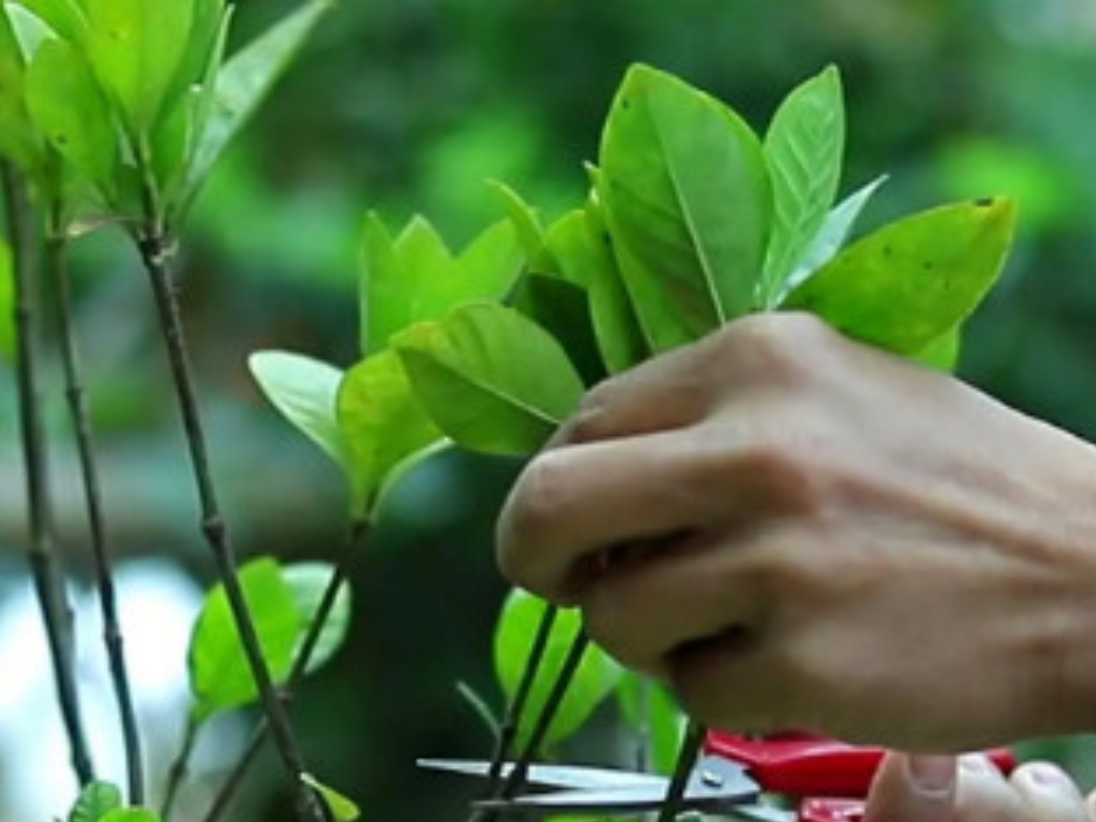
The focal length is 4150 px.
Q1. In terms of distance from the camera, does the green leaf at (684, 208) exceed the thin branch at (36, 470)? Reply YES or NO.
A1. NO

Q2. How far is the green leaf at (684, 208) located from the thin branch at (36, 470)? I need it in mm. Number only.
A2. 228

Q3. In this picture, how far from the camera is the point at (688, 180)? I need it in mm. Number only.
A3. 834

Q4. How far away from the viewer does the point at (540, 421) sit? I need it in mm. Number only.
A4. 865

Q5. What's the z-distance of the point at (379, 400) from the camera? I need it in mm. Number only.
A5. 921

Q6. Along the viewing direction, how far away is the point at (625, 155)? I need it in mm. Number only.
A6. 839

